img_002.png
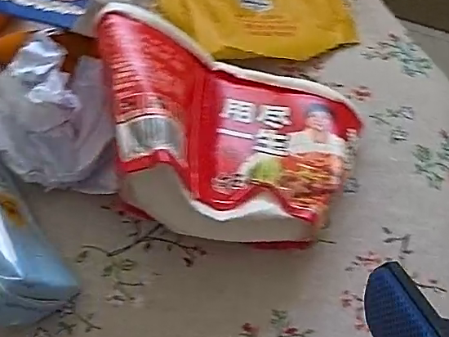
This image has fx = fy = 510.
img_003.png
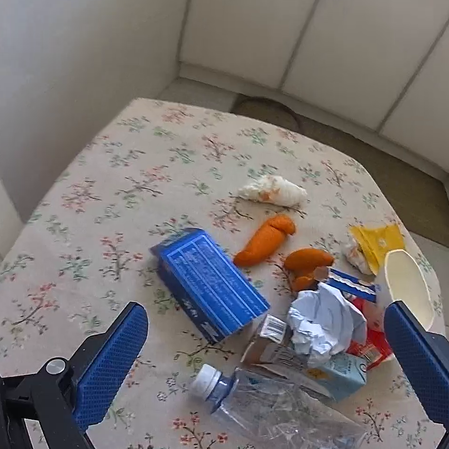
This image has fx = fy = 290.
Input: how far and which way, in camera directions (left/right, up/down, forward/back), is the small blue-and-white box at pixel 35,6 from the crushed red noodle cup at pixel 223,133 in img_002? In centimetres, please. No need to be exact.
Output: left 9 cm / up 6 cm / back 0 cm
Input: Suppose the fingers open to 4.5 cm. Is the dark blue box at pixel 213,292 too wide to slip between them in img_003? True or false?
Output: true
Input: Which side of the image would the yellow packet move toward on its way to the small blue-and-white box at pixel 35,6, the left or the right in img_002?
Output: left
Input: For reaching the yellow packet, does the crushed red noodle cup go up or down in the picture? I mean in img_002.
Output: up
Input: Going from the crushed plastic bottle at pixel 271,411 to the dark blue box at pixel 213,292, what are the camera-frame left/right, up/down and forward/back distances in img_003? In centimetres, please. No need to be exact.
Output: left 6 cm / up 11 cm / forward 4 cm
